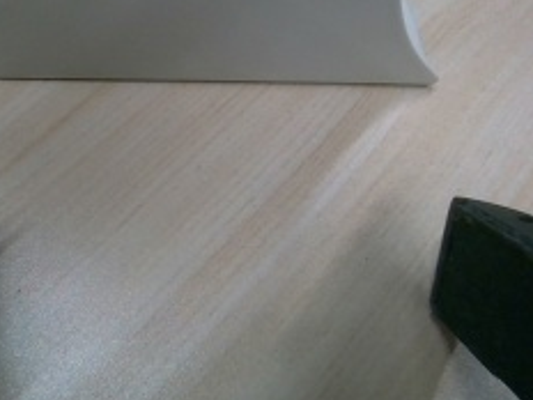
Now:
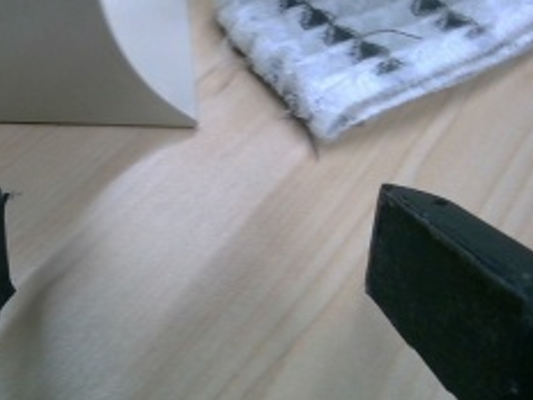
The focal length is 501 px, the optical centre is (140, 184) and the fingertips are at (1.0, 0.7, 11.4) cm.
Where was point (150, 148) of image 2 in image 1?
[382, 110]
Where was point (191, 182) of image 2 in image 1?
[439, 150]
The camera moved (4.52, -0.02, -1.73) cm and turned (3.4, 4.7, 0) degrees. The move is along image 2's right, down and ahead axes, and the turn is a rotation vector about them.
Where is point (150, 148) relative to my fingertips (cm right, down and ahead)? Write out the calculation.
Match in image 1: (382, 110)
Lens distortion: small
Corrected for the turn = (382, 110) rotated by (-3.4, -4.7, 0) degrees = (332, 142)
Shift in x = 332 − 150 = 182 px
Pixels from centre = 332 − 140 = 192 px
Depth = (focal length × move right − pixels from centre × move ahead) / shift = (501 × 4.52 − 192 × (-1.73)) / 182 = (2264.52 − (-332.16)) / 182 = 2596.68 / 182 = 14.3 cm
Right of the camera = (x − centre x) × depth / focal length = (150 − 140) × 14.3 / 501 = 0.3 cm
Down from the camera = (y − centre y) × depth / focal length = (148 − 184) × 14.3 / 501 = -1.0 cm
Offset = (right, down, depth) − fingertips = (0.3, -1.0, 14.3) − (1.0, 0.7, 11.4) = (-0.7, -1.7, 2.9) cm
Is that point where the fingertips would close? no
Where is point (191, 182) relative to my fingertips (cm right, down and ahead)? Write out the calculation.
Match in image 1: (439, 150)
Lens distortion: small
Corrected for the turn = (439, 150) rotated by (-3.4, -4.7, 0) degrees = (385, 181)
Shift in x = 385 − 191 = 194 px
Pixels from centre = 385 − 140 = 245 px
Depth = (focal length × move right − pixels from centre × move ahead) / shift = (501 × 4.52 − 245 × (-1.73)) / 194 = (2264.52 − (-423.85)) / 194 = 2688.37 / 194 = 13.9 cm
Right of the camera = (x − centre x) × depth / focal length = (191 − 140) × 13.9 / 501 = 1.4 cm
Down from the camera = (y − centre y) × depth / focal length = (182 − 184) × 13.9 / 501 = -0.1 cm
Offset = (right, down, depth) − fingertips = (1.4, -0.1, 13.9) − (1.0, 0.7, 11.4) = (0.4, -0.8, 2.5) cm
Is that point where the fingertips would close? no
